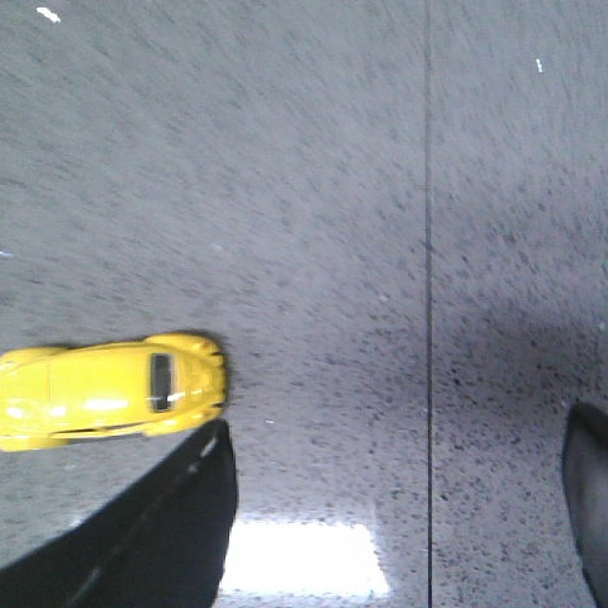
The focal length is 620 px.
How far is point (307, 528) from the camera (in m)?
0.298
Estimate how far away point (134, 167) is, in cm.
33.1
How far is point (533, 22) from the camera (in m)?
0.351
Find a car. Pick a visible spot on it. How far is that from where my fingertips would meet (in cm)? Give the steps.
Where the fingertips would meet: pixel (409, 460), depth ≈ 11.7 cm
Car: pixel (157, 385), depth ≈ 27.7 cm
Forward = object depth - fingertip depth = 27.7 - 11.7 = 16.0 cm
Right of the fingertips ≈ -10.7 cm
Down from the fingertips ≈ 1.1 cm
Distance = √(forward² + right² + down²) = √(16.0² + (-10.7)² + 1.1²) = 19.3 cm
